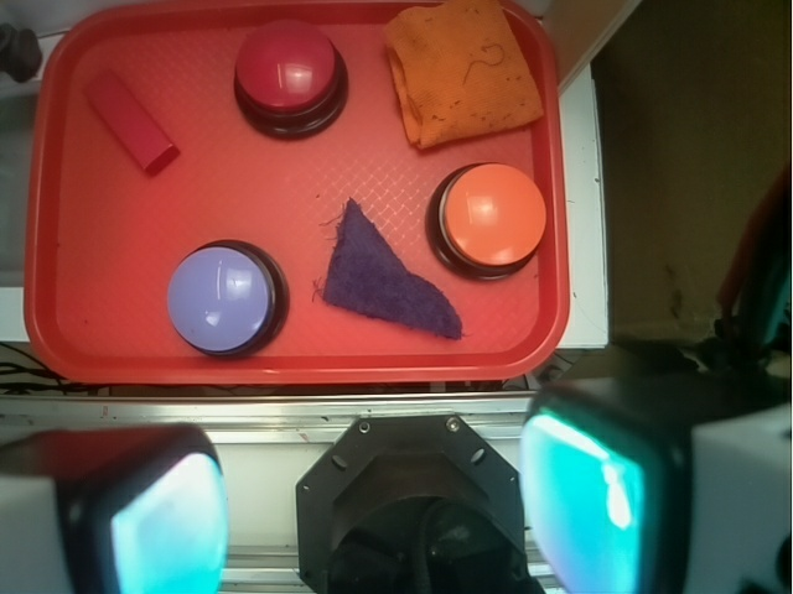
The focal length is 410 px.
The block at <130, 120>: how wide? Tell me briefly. 30 millimeters, roughly.
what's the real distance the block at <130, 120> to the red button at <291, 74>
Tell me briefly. Roughly 130 millimeters in a straight line.
